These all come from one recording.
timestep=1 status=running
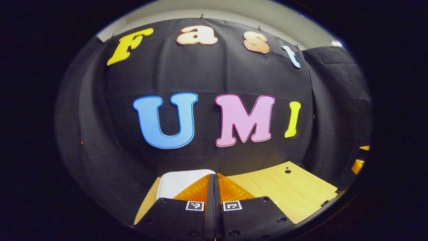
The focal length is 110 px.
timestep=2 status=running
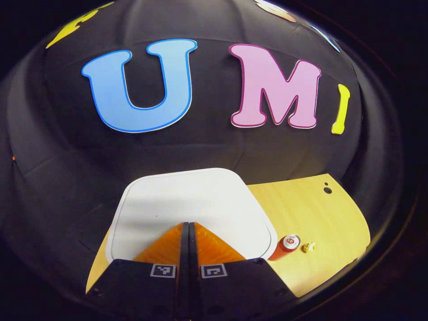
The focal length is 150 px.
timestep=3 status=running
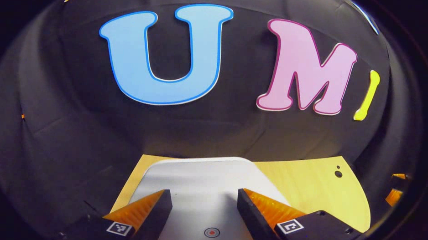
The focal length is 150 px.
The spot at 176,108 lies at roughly 41.2 cm from the camera.
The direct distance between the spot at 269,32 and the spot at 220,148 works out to 46.2 cm.
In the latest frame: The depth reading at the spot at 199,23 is 26.8 cm.
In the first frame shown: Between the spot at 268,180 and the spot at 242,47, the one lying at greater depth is the spot at 268,180.
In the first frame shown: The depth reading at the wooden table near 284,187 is 46.7 cm.
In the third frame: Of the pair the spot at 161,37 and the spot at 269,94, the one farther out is the spot at 269,94.
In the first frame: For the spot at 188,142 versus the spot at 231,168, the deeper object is the spot at 231,168.
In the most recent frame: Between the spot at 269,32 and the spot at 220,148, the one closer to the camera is the spot at 269,32.
